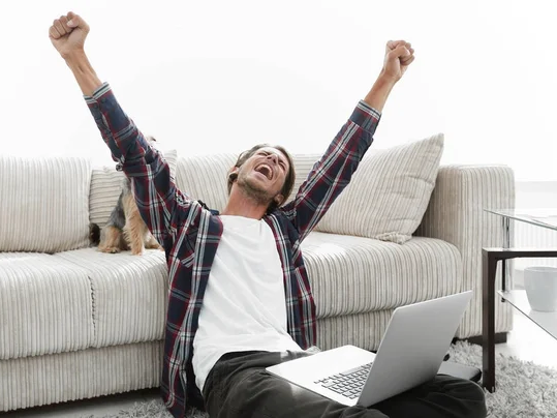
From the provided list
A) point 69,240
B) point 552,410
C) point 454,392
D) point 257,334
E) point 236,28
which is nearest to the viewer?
point 454,392

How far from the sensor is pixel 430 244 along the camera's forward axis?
241 cm

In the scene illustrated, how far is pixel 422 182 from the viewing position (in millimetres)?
2482

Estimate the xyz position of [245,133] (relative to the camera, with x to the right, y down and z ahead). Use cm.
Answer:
(-19, -43, 370)

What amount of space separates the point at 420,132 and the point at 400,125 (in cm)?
14

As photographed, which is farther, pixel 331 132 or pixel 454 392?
pixel 331 132

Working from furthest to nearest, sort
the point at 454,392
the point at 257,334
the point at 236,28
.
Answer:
the point at 236,28 > the point at 257,334 > the point at 454,392

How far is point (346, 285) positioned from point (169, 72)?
1.86 meters

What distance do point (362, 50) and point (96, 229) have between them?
2202mm

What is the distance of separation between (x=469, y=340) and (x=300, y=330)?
3.35 ft

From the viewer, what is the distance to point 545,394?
6.48ft

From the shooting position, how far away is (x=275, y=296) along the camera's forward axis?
1.68 m

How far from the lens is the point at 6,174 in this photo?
91.0 inches

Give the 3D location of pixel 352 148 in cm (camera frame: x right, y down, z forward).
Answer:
(22, -18, 189)

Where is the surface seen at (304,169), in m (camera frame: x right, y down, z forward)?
(0.11, -0.17, 2.79)

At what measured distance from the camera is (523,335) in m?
2.69

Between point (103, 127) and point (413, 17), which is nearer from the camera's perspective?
point (103, 127)

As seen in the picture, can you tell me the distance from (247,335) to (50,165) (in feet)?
4.13

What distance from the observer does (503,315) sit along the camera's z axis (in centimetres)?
254

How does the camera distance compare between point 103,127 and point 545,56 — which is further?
point 545,56

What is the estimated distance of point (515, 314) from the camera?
308 cm

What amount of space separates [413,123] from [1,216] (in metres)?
2.61

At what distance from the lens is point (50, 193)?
235 cm
